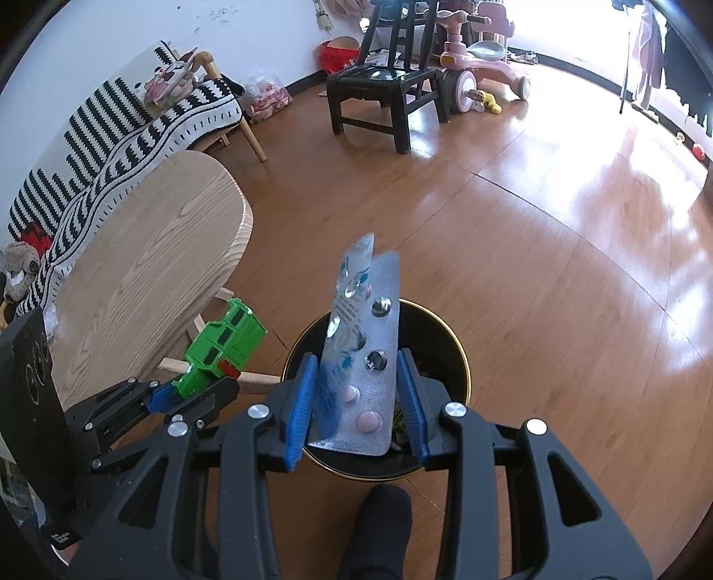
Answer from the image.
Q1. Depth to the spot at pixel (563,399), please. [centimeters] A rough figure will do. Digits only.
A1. 45

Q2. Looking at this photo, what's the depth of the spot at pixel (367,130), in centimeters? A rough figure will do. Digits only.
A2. 109

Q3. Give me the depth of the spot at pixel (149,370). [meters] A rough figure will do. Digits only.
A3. 0.20

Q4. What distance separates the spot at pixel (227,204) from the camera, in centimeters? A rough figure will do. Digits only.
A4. 27

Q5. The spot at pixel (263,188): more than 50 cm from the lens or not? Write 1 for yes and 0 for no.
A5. 1

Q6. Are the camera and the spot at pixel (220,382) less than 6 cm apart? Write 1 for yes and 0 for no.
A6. 0

